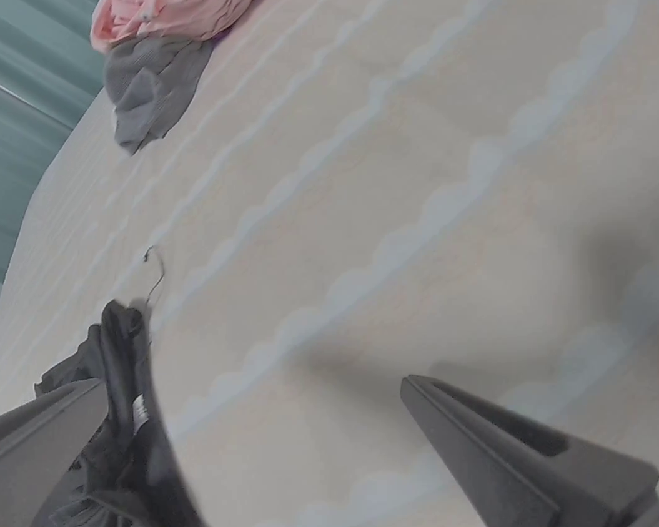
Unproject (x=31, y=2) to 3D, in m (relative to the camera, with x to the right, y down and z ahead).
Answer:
(-1.145, -1.061, 0.676)

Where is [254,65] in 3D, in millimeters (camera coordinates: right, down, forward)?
(-63, -184, 262)

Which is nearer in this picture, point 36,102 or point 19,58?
point 19,58

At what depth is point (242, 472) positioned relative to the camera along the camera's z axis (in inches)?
5.43

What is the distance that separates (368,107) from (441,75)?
43mm

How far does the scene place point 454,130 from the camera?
0.463 ft

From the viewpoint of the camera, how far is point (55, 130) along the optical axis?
1.140 meters

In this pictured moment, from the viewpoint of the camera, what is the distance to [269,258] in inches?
6.90

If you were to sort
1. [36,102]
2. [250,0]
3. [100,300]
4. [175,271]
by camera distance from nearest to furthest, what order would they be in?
[175,271]
[100,300]
[250,0]
[36,102]

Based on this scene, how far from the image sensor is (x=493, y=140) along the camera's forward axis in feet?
0.428

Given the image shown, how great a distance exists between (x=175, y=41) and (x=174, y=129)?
121 mm

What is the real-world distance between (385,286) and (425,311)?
0.065 ft

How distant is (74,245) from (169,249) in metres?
0.290

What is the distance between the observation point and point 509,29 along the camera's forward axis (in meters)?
0.138

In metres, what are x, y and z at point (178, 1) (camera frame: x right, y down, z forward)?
(-0.148, -0.282, 0.253)

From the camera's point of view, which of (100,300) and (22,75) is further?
(22,75)

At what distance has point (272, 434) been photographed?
139 millimetres

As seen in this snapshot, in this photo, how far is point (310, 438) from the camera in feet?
0.425

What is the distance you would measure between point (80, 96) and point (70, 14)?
396 mm

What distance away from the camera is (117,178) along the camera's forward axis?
1.185 feet

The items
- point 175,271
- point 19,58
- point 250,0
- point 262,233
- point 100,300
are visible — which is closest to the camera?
point 262,233

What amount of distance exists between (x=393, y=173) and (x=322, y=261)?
5.4cm
